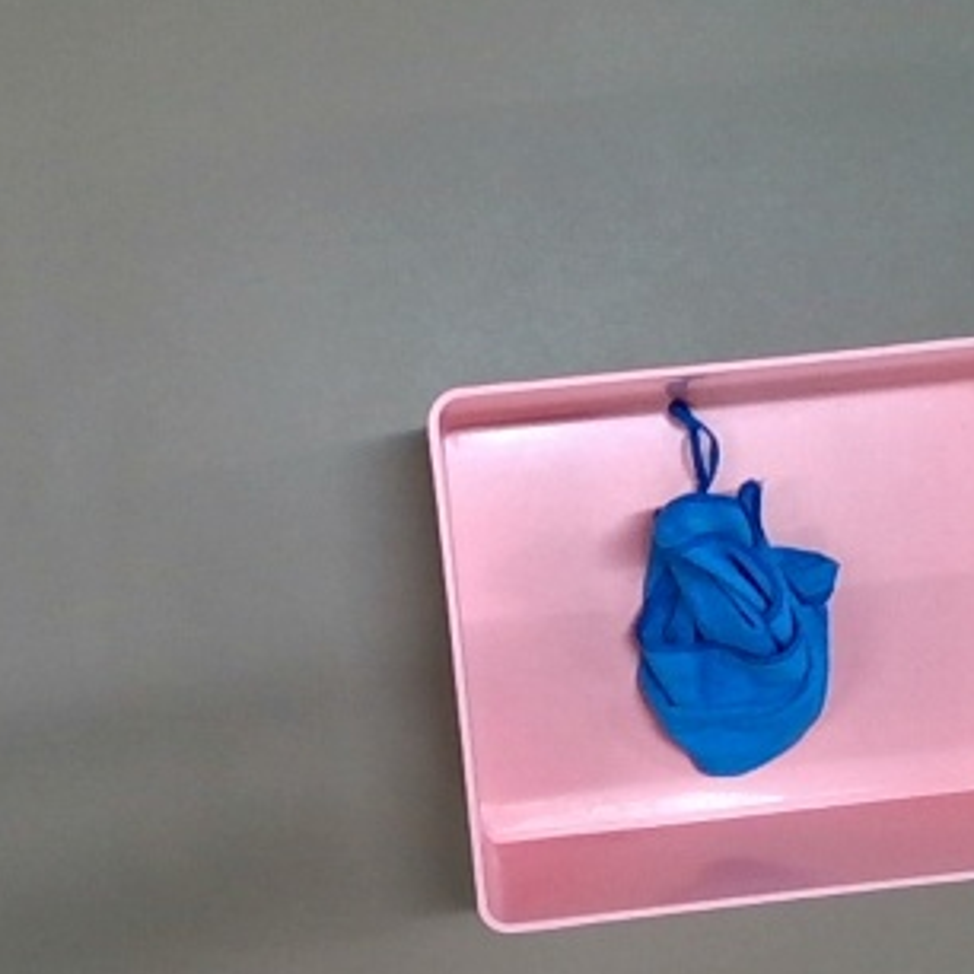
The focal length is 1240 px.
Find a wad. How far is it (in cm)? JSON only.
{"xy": [736, 647], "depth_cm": 59.2}
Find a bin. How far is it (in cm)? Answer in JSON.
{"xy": [943, 612], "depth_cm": 63.0}
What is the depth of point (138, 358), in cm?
60.3
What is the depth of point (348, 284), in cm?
59.9
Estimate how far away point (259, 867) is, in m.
0.642
